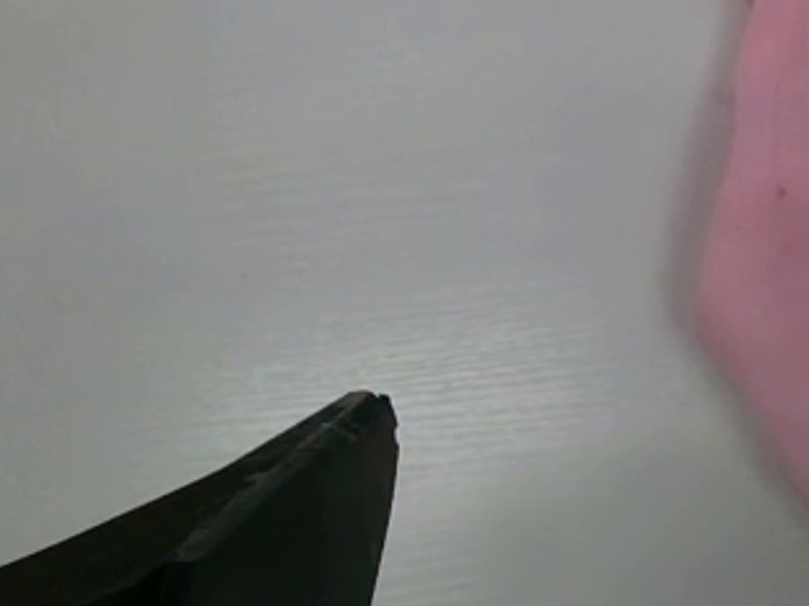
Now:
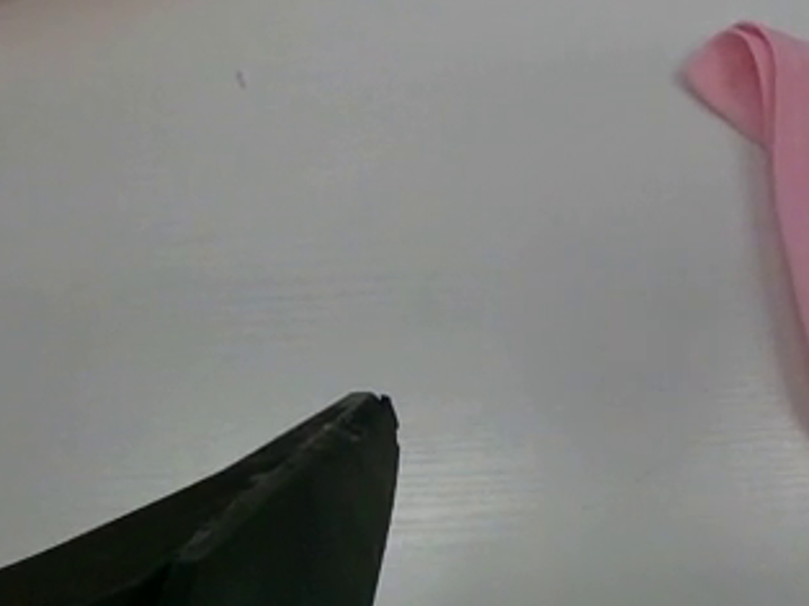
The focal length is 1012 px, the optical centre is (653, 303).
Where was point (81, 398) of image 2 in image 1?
[75, 347]
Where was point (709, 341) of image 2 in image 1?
[742, 250]
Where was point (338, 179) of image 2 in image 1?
[328, 94]
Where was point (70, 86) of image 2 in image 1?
[31, 9]
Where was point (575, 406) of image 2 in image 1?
[599, 328]
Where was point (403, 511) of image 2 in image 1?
[421, 450]
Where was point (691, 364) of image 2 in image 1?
[724, 277]
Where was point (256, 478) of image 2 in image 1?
on the gripper
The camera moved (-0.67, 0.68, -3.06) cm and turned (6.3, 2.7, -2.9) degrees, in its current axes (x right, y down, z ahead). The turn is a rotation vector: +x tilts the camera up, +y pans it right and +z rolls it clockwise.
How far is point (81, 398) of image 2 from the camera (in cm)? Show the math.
Match in image 1: (75, 347)
Lens distortion: small
Without the rotation = (75, 347) rotated by (-6.3, -2.7, 2.9) degrees = (0, 431)
Disparity in x = 0 - 81 = -81 px
Pixels from centre = 0 - 653 = -653 px
Depth = (focal length · move right - pixels from centre · move ahead) / disparity = (1012 · (-0.67) - (-653) · (-3.06)) / (-81) = (-678.04 - 1998.18) / (-81) = -2676.22 / (-81) = 33.0 cm
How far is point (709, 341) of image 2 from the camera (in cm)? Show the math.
Match in image 1: (742, 250)
Lens distortion: small
Without the rotation = (742, 250) rotated by (-6.3, -2.7, 2.9) degrees = (694, 365)
Disparity in y = 365 - 341 = 24 px
Pixels from centre = 365 - 303 = 62 px
Depth = (focal length · move down - pixels from centre · move ahead) / disparity = (1012 · 0.68 - 62 · (-3.06)) / 24 = (688.16 - (-189.72)) / 24 = 877.88 / 24 = 36.6 cm
